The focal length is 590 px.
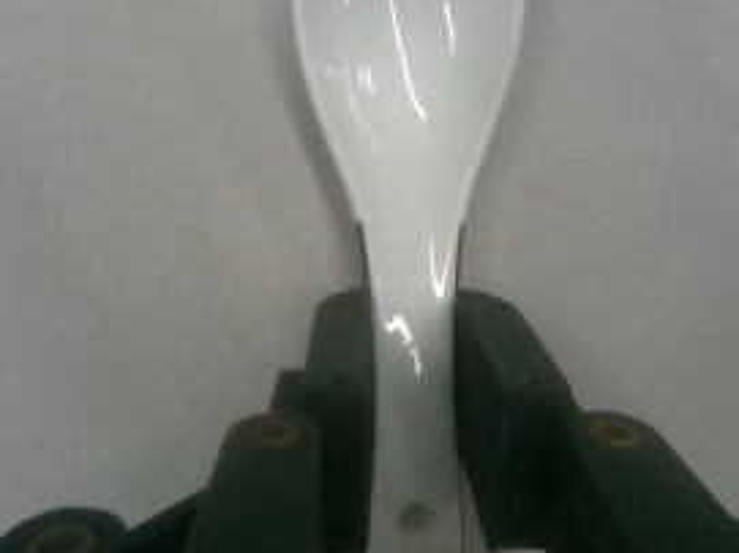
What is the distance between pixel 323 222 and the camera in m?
0.12

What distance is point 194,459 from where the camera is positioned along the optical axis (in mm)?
111

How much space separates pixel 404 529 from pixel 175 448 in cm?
4.9

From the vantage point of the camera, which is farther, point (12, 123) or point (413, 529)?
point (12, 123)

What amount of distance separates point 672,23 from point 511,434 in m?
0.10

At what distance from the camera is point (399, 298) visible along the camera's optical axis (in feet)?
0.30

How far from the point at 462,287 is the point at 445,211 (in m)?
0.01

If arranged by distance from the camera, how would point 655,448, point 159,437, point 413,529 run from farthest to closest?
point 159,437
point 413,529
point 655,448

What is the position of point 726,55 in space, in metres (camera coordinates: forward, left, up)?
(0.125, -0.074, 0.046)

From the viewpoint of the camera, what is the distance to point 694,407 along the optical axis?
11.2 centimetres

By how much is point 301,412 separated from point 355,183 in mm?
39

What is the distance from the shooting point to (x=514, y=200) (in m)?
0.12

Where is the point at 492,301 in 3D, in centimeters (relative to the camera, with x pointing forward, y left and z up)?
(9.2, -1.9, -0.4)

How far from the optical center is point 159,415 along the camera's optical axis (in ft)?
0.37

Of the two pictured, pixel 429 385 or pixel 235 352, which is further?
pixel 235 352

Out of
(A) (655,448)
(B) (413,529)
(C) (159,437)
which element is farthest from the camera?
(C) (159,437)

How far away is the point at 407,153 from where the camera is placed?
9.5 cm

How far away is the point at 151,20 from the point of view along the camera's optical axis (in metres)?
0.13

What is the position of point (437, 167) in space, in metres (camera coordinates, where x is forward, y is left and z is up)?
(0.095, -0.011, 0.017)

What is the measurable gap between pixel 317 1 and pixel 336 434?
0.07 meters

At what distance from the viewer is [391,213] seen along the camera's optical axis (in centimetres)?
9.4

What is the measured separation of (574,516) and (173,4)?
124 millimetres
